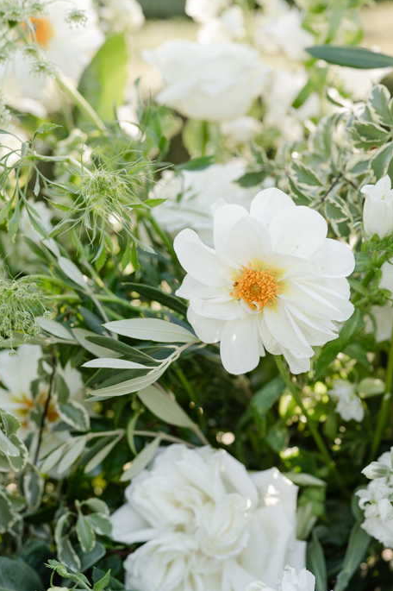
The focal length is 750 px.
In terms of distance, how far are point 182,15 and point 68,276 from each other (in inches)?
70.3

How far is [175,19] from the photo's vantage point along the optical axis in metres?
1.96

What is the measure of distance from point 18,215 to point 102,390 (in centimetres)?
10

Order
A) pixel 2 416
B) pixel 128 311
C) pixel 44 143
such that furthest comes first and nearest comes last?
pixel 44 143
pixel 128 311
pixel 2 416

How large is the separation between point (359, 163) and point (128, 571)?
296mm

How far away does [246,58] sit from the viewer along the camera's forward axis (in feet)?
2.05

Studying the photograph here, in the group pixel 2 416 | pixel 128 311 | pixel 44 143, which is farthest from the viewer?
pixel 44 143

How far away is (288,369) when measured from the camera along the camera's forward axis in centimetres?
51

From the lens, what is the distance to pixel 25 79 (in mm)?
607

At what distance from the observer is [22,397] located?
55 cm

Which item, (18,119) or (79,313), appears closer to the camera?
(79,313)

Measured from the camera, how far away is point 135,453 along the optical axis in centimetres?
48

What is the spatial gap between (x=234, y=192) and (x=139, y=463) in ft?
0.71

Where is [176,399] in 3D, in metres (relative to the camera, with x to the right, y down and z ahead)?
(-0.01, 0.07, 0.52)

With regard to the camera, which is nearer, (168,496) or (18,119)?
(168,496)

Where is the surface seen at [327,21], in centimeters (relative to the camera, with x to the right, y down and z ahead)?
(11, -24, 66)

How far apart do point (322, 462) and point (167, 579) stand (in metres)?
0.16

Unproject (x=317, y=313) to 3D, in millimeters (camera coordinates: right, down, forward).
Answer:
(59, 9, 367)

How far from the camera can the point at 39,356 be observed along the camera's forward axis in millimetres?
533

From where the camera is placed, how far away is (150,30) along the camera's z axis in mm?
1698

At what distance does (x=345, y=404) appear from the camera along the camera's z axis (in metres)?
0.50

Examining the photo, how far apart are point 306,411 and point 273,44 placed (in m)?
0.44
